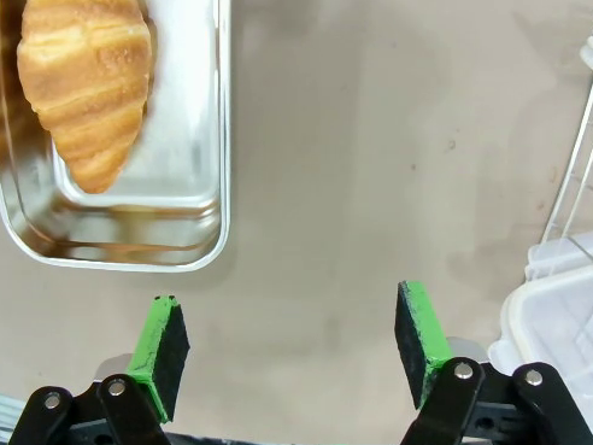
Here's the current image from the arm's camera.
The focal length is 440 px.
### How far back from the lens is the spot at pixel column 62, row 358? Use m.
about 0.328 metres

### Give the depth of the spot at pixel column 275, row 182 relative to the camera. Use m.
about 0.257 metres

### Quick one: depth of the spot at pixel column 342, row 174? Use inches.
about 10.1 inches

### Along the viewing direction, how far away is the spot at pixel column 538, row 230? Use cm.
about 27.7 centimetres

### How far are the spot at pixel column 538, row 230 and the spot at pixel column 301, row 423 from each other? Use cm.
about 25.6 centimetres

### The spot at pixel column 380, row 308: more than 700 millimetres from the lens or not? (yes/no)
no

